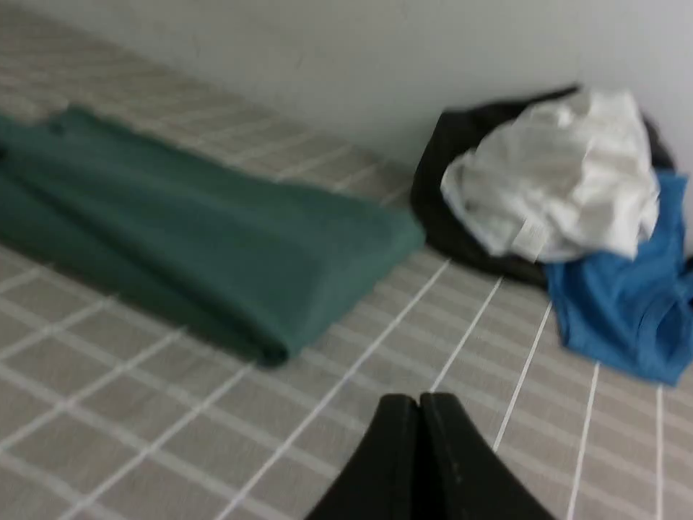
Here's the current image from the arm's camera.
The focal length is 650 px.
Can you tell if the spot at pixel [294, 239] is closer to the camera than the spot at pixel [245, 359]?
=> No.
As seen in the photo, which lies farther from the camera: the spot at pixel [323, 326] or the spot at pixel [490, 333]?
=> The spot at pixel [490, 333].
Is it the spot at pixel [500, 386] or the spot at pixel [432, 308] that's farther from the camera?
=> The spot at pixel [432, 308].
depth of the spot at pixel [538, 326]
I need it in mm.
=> 494 millimeters.
